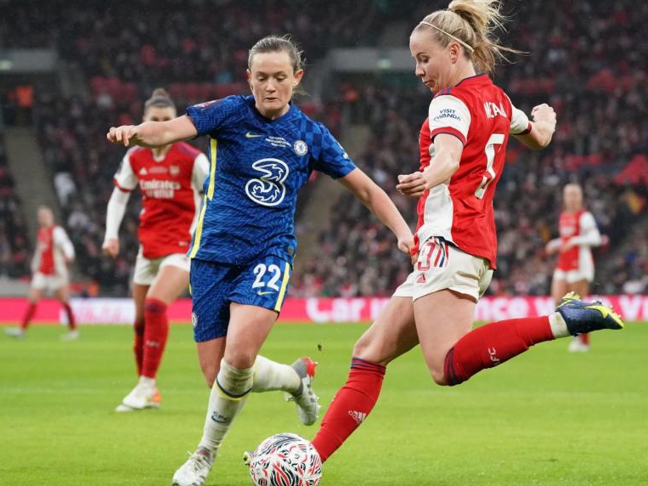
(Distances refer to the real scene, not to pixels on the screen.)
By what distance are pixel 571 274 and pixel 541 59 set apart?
22.0 meters

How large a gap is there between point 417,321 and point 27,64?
35207mm

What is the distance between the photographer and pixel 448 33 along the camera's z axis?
5.53 metres

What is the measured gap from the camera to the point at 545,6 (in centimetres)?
3897

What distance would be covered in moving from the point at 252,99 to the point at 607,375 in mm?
8107

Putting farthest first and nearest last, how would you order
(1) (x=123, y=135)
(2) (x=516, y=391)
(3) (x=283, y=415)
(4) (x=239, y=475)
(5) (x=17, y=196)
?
(5) (x=17, y=196) → (2) (x=516, y=391) → (3) (x=283, y=415) → (4) (x=239, y=475) → (1) (x=123, y=135)

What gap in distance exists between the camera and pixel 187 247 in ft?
32.6

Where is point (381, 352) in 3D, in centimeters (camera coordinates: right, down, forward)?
(29, 55, 580)

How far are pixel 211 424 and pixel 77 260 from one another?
89.4 ft

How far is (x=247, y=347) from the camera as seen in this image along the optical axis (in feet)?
19.3

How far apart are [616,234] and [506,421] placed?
79.4 ft

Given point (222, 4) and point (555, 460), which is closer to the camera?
point (555, 460)

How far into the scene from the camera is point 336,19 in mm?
39669

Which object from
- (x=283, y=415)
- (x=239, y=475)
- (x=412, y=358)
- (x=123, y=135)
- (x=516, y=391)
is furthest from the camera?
(x=412, y=358)

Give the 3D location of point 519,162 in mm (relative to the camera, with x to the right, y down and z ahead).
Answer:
(5859, -2408, 34755)

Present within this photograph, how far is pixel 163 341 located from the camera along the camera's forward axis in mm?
9718

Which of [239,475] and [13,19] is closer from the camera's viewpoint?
[239,475]

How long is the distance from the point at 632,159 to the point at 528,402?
25.4 meters

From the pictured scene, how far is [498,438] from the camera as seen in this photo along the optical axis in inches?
305

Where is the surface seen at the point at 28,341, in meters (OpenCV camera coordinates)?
(-5.08, 1.70, 20.05)

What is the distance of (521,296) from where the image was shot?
1161 inches

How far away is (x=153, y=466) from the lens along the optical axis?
21.6ft

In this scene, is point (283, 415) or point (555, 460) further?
point (283, 415)
